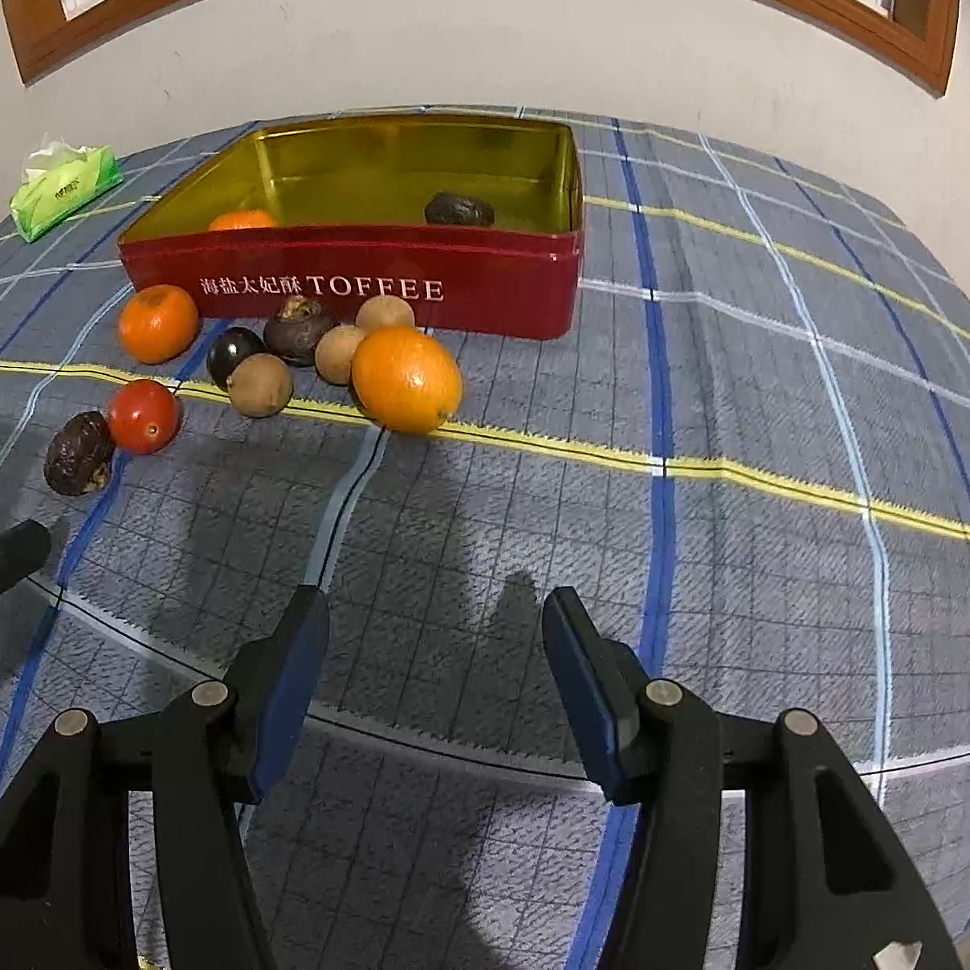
Suppose a detector swapped the horizontal pixel positions of the dark wrinkled fruit seen at (78,460) and the large orange seen at (408,388), with x growing rightward. Would the x-value it gives the dark wrinkled fruit seen at (78,460) be too large or too small? Answer in JSON.
Answer: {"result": "too large"}
Would the dark wrinkled fruit seen at (78,460) be on the left or right hand side of a person facing the camera head-on? Answer in JSON.
Answer: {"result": "right"}
